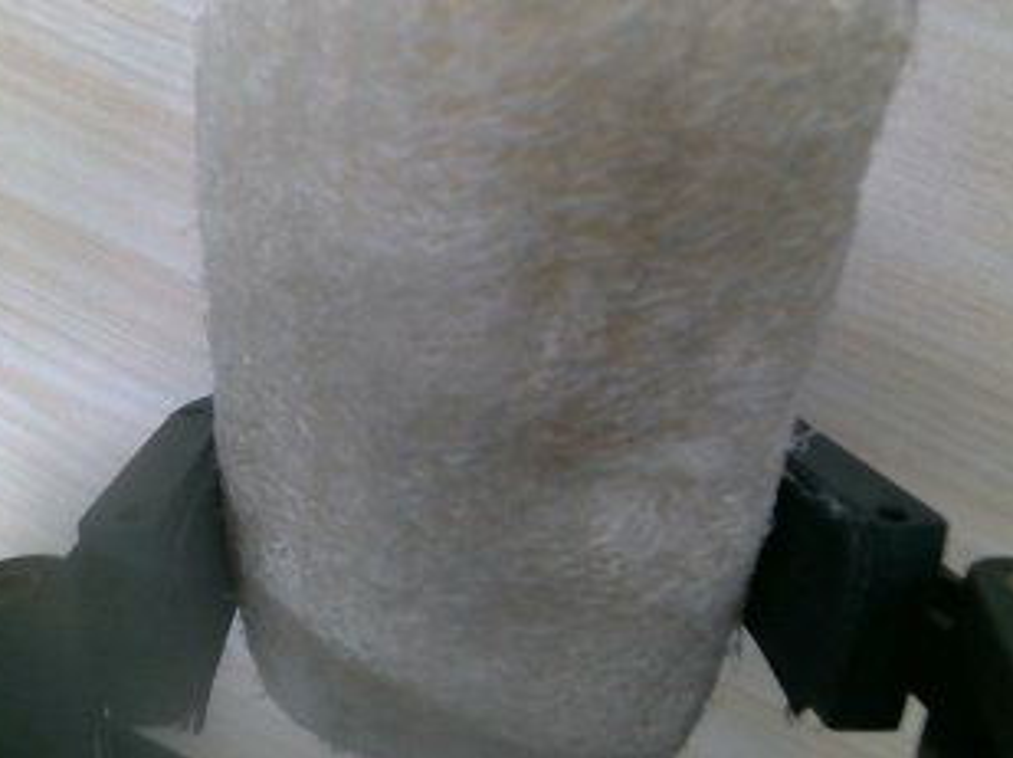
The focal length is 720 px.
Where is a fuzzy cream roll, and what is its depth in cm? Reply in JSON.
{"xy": [532, 188], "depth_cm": 4.9}
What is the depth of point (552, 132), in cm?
4.7
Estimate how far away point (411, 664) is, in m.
0.070
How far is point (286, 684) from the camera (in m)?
0.080
